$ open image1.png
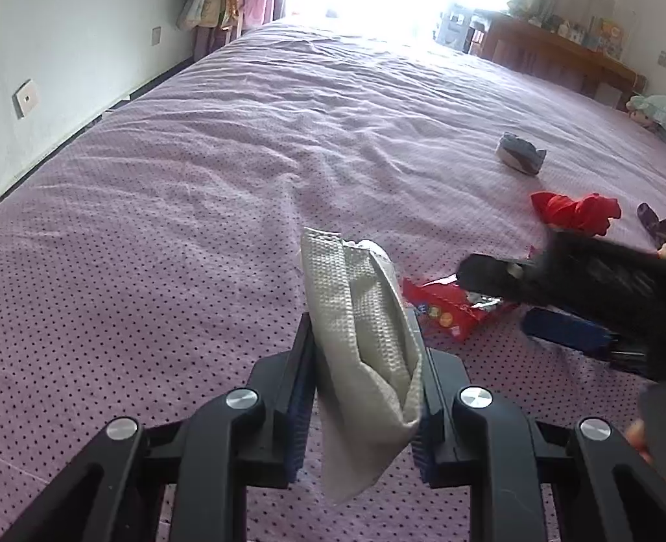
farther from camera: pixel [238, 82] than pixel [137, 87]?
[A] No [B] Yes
[A] No
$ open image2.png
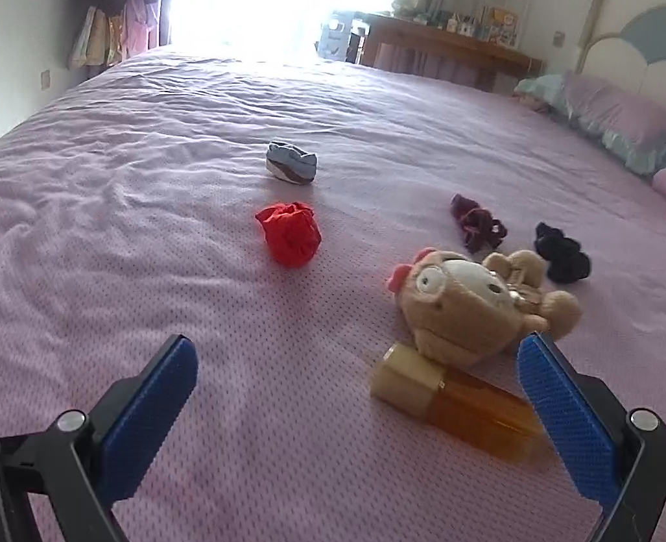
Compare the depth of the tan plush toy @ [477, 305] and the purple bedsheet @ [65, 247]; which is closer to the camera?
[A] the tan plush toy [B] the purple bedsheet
[A] the tan plush toy
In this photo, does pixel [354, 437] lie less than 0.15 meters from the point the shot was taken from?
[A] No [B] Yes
[A] No
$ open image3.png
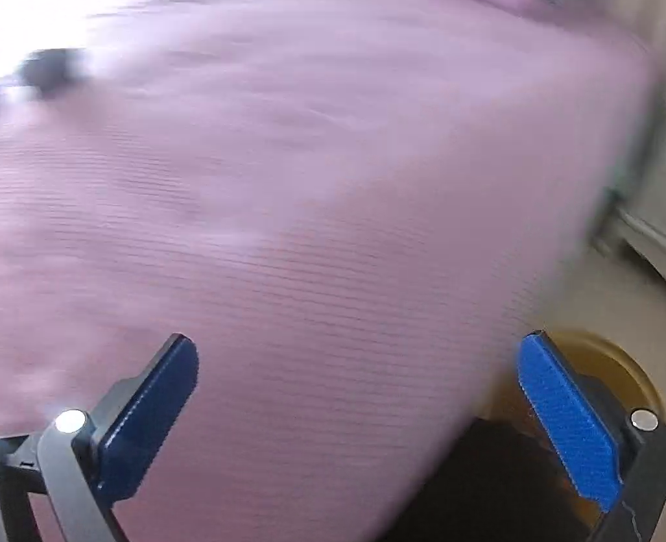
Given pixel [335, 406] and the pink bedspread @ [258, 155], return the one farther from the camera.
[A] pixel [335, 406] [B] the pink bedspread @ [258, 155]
[B] the pink bedspread @ [258, 155]
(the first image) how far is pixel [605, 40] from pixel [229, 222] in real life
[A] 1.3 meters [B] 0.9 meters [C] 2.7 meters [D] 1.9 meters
[C] 2.7 meters
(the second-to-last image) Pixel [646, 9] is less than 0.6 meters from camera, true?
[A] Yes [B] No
[B] No
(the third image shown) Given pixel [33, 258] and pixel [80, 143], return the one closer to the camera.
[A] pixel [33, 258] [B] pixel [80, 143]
[A] pixel [33, 258]
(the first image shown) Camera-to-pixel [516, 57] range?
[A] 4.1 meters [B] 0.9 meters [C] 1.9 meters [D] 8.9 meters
[C] 1.9 meters
